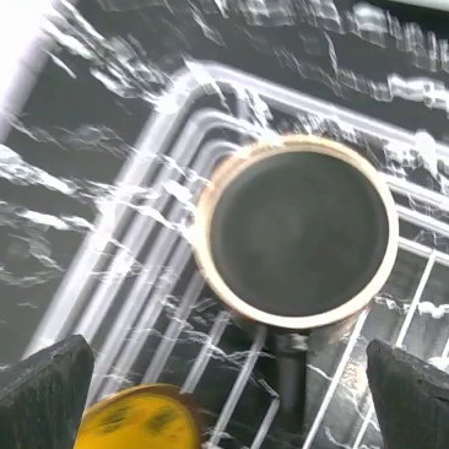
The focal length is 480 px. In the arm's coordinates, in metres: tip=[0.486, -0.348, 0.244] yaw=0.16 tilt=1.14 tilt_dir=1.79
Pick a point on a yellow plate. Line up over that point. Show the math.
Yellow plate: pixel (145, 422)
Where the gripper would land: (267, 393)
Offset right in the picture ≈ -0.069 m
Offset up in the picture ≈ -0.022 m
Picture right, in the arm's axes = (cos(yaw), sin(yaw)) = (cos(0.16), sin(0.16)) = (0.987, 0.159)
Picture up, in the arm's axes = (-sin(yaw), cos(yaw)) = (-0.159, 0.987)
Move = offset right × picture right + offset up × picture up = -0.069 × (0.987, 0.159) + (-0.022) × (-0.159, 0.987) = (-0.065, -0.033) m
New position = tip + move = (0.486, -0.348) + (-0.065, -0.033) = (0.421, -0.381) m
Distance to move = √((-0.065)² + (-0.033)²) = 0.073 m
Lined up before the move (within 0.02 m)? 0.073 ≥ 0.02, so no
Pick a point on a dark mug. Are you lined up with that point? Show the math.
Dark mug: pixel (292, 234)
Where the gripper would land: (267, 393)
Offset right in the picture ≈ 0.020 m
Offset up in the picture ≈ 0.069 m
Picture right, in the arm's axes = (cos(yaw), sin(yaw)) = (cos(0.16), sin(0.16)) = (0.987, 0.159)
Picture up, in the arm's axes = (-sin(yaw), cos(yaw)) = (-0.159, 0.987)
Move = offset right × picture right + offset up × picture up = 0.020 × (0.987, 0.159) + 0.069 × (-0.159, 0.987) = (0.009, 0.071) m
New position = tip + move = (0.486, -0.348) + (0.009, 0.071) = (0.495, -0.277) m
Distance to move = √(0.009² + 0.071²) = 0.072 m
Lined up (within 0.02 m)? 0.072 ≥ 0.02, so no
